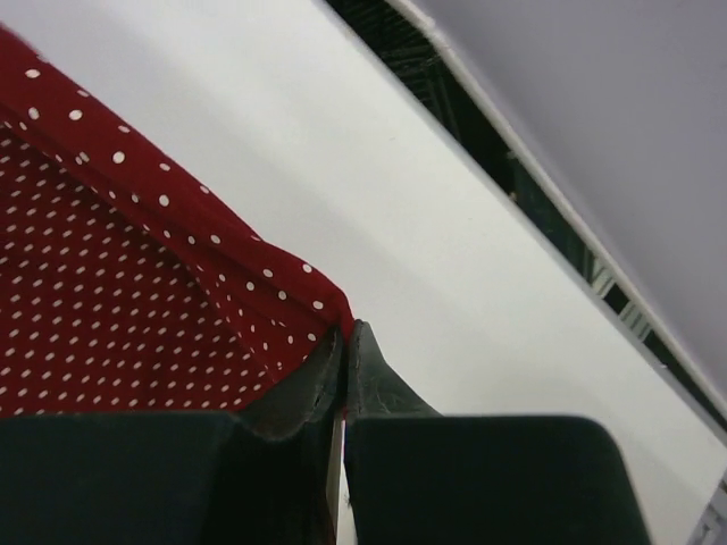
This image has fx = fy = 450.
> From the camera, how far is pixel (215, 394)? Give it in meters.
Roughly 0.29 meters
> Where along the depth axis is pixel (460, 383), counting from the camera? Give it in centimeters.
Roughly 37 centimeters
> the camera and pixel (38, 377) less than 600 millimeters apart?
Yes
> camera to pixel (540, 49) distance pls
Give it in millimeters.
Roughly 335 millimeters
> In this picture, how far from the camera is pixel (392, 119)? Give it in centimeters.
Roughly 39 centimeters
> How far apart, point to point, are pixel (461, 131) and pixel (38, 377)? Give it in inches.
Roughly 15 inches
